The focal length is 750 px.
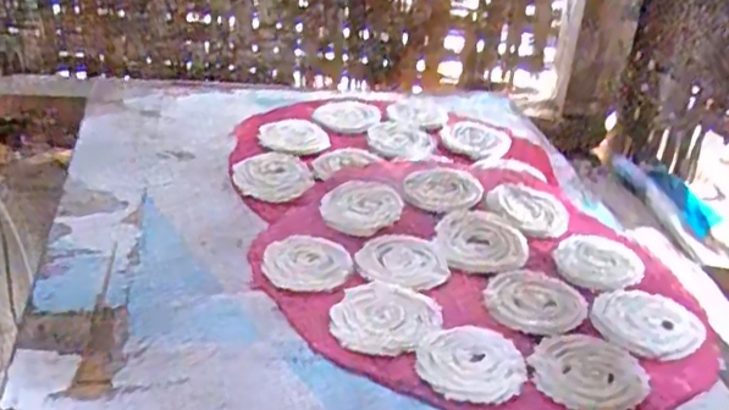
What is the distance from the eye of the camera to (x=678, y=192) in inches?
40.62

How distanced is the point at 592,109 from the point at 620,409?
0.708m

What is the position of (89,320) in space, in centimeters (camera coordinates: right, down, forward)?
(-19.6, 8.2, 53.7)

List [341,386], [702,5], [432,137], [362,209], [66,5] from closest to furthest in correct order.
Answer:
[341,386] → [362,209] → [432,137] → [702,5] → [66,5]

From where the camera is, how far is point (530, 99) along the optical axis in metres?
1.205

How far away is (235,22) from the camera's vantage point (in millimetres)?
1172

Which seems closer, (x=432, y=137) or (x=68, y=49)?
(x=432, y=137)

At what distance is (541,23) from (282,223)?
674 millimetres

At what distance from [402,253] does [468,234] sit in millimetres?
68

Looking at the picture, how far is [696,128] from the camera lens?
38.94 inches

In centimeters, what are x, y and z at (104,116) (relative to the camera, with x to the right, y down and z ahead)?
(-28.4, -9.7, 82.4)

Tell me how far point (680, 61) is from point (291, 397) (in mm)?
782

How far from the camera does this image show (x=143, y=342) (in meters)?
0.525

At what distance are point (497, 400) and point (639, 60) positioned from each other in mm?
746

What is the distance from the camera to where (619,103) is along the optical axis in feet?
3.753

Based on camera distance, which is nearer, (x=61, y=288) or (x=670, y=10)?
(x=61, y=288)

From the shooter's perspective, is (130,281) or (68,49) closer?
(130,281)

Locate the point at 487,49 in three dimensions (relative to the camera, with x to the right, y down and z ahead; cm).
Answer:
(19.4, -24.5, 118.8)

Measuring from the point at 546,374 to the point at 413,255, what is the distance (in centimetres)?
16.0

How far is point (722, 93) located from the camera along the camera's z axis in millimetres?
941

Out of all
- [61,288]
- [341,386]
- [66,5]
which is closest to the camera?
[341,386]

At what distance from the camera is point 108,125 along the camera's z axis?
808 mm

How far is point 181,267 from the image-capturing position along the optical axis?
0.613m
